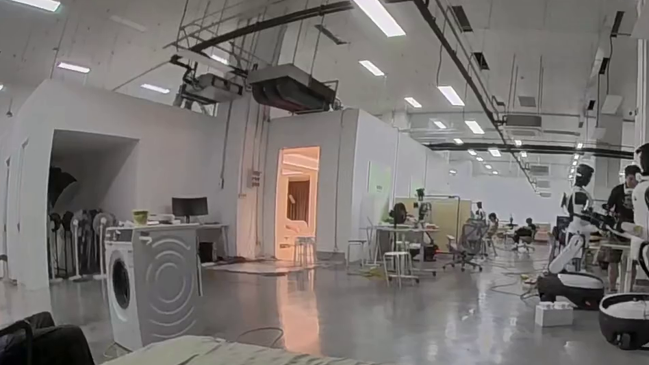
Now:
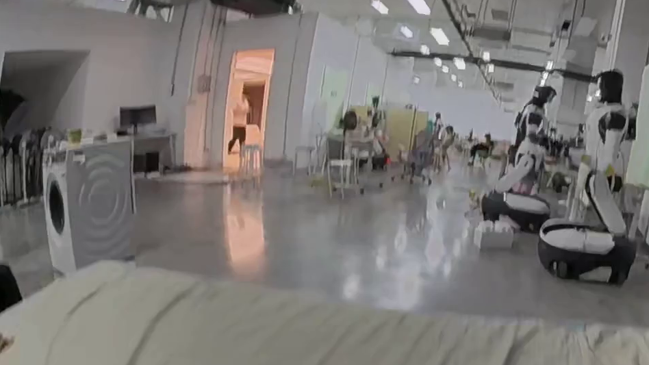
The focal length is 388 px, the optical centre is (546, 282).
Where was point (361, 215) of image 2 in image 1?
[416, 304]
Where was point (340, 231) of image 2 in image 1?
[397, 319]
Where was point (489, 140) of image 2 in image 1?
[530, 225]
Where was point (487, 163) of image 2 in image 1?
[531, 247]
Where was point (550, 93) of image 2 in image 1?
[589, 172]
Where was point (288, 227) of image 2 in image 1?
[346, 316]
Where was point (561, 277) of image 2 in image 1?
[625, 348]
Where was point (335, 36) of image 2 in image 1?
[375, 131]
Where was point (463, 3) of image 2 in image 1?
[493, 93]
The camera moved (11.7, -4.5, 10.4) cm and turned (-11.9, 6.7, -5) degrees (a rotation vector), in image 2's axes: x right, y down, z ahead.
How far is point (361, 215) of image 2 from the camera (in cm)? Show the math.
Match in image 1: (416, 304)
Lens distortion: too large to triangulate
Estimated depth ≈ 380.8 cm
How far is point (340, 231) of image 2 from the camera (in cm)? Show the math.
Match in image 1: (397, 319)
Lens distortion: too large to triangulate
Estimated depth ≈ 324.2 cm
